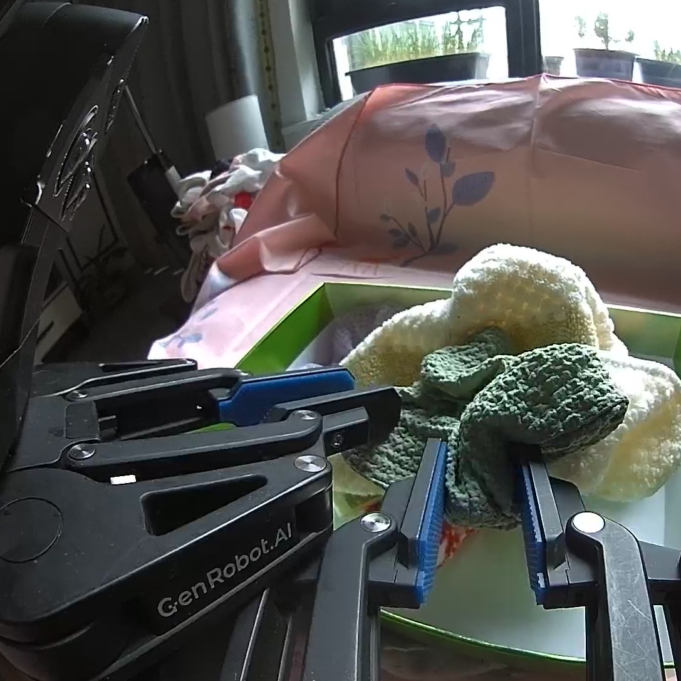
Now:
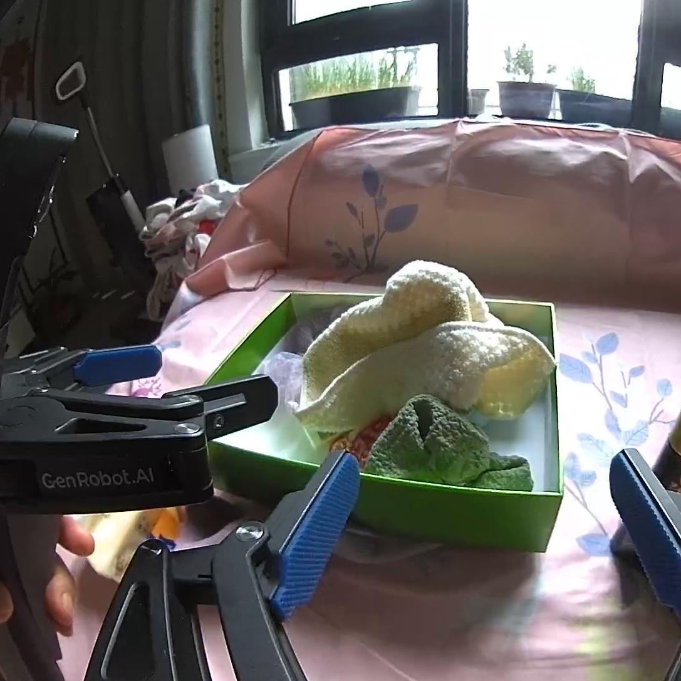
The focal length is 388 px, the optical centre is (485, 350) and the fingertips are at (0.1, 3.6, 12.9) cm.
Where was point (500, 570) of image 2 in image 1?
out of view
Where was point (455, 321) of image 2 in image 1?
[572, 345]
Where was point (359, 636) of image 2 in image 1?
out of view
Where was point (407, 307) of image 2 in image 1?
[491, 319]
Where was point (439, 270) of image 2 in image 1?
[542, 263]
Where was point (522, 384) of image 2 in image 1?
[661, 449]
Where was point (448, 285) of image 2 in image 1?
[561, 290]
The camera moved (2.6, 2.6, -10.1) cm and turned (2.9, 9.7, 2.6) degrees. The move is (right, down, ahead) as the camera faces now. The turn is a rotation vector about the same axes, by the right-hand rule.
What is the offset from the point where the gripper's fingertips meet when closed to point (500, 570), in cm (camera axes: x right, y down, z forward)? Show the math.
Match in image 1: out of view, so can't triangulate
Depth ≈ 22.5 cm
Right of the camera ≈ 1.0 cm
Down from the camera ≈ 14.4 cm
From the fingertips = (right, down, depth) - fingertips = (1.0, 14.4, 22.5) - (0.1, 3.6, 12.9) = (0.9, 10.8, 9.6) cm
Is that point where the fingertips would close? no
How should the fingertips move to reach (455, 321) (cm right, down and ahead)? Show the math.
Match in image 1: (572, 345)
Lens distortion: small
With the camera's turn undone = (572, 345) rotated by (-2.9, -9.7, -2.6) degrees = (505, 362)
Disparity in x = 505 - 455 = 50 px
Pixels from centre = 505 - 485 = 20 px
Depth = (focal length · move right - pixels from centre · move ahead) / disparity = (388 · 2.6 - 20 · (-10.1)) / 50 = (1008.8 - (-202)) / 50 = 1210.8 / 50 = 24.2 cm
Right of the camera = (x - centre x) · depth / focal length = (455 - 485) · 24.2 / 388 = -1.9 cm
Down from the camera = (y - centre y) · depth / focal length = (321 - 350) · 24.2 / 388 = -1.8 cm
From the fingertips = (right, down, depth) - fingertips = (-1.9, -1.8, 24.2) - (0.1, 3.6, 12.9) = (-2.0, -5.4, 11.3) cm
Is that point where the fingertips would close? no
